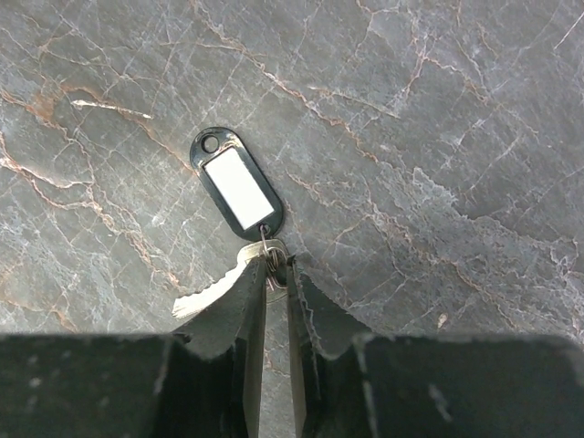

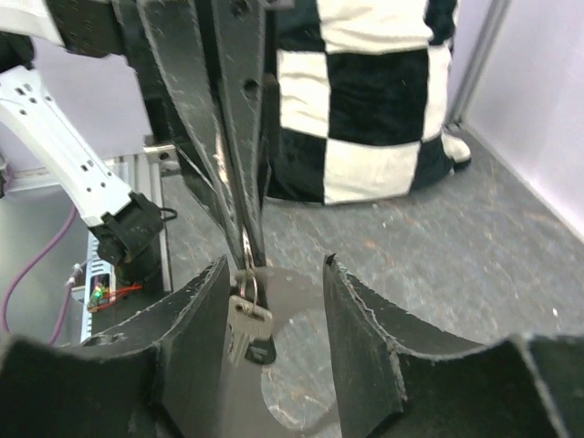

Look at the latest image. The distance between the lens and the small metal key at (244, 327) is 18.1 cm.
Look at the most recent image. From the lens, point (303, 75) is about 61.4 cm away.
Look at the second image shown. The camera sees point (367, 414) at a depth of 7.5 cm.
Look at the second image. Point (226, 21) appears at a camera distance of 16.4 cm.
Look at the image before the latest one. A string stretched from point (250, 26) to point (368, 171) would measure 7.2 cm.
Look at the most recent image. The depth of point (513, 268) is 65.5 cm.
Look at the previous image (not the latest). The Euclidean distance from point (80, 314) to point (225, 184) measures 8.3 cm.
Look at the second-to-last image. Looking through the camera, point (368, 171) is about 15.3 cm away.
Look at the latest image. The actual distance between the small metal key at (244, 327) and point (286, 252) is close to 47.9 cm.
